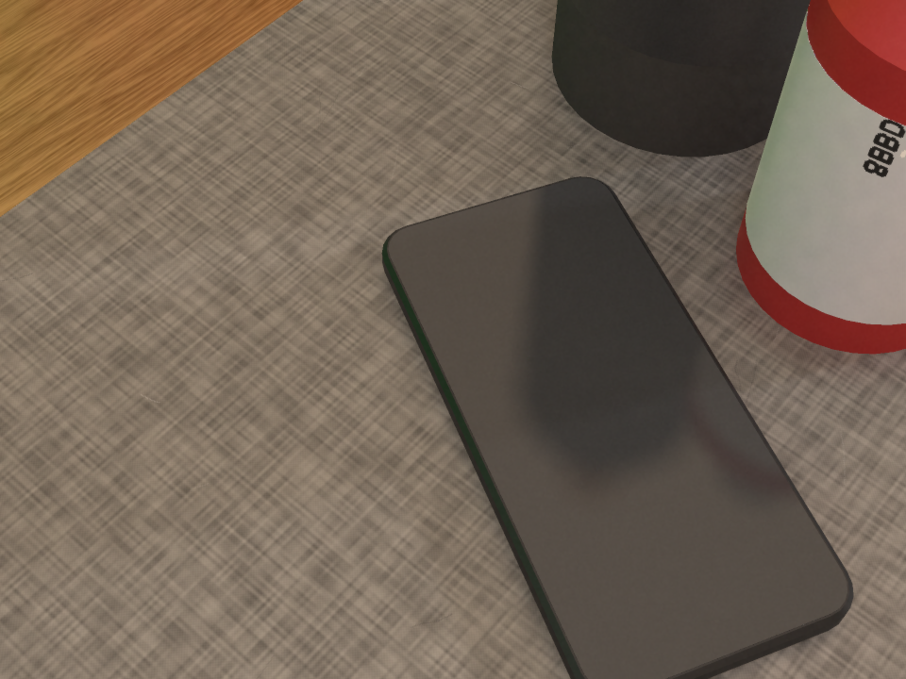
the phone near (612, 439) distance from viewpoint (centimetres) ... 35
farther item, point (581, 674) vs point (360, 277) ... point (360, 277)
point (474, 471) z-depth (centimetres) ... 35
